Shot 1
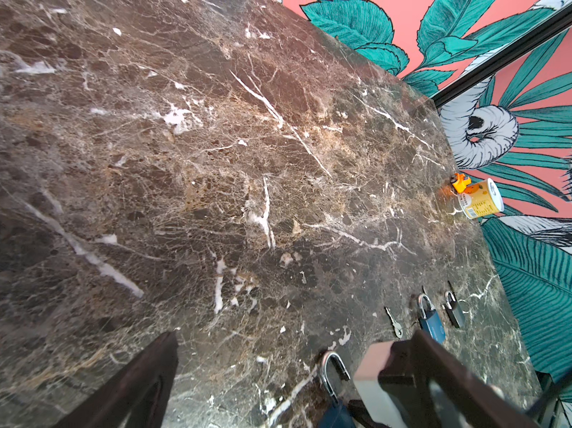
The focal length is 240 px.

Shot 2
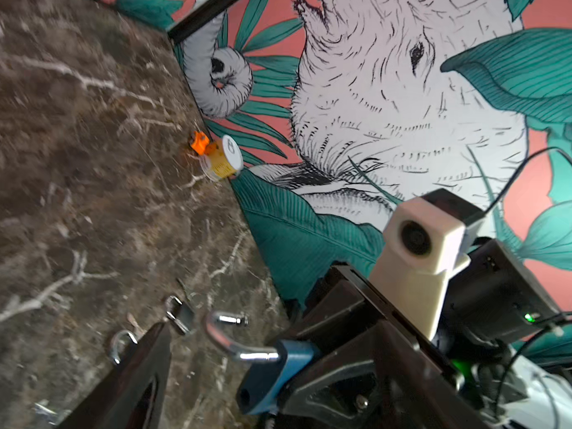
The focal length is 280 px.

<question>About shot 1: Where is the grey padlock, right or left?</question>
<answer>right</answer>
